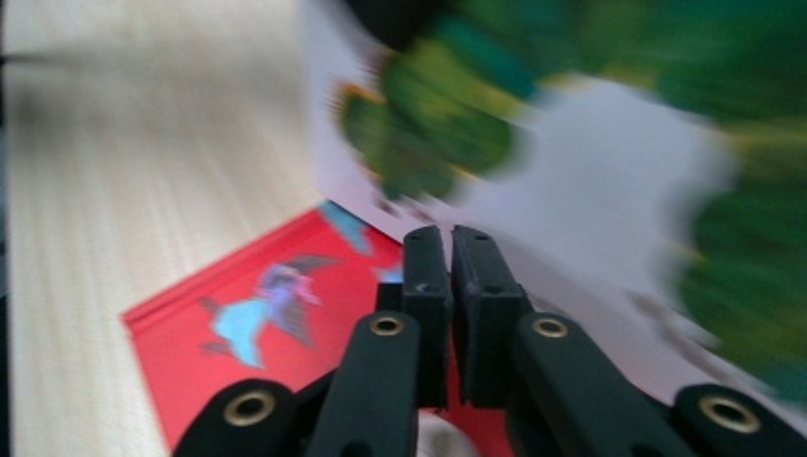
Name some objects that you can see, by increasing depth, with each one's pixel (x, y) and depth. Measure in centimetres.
1. black object: [560, 395], 6.0 cm
2. red book: [284, 307], 12.7 cm

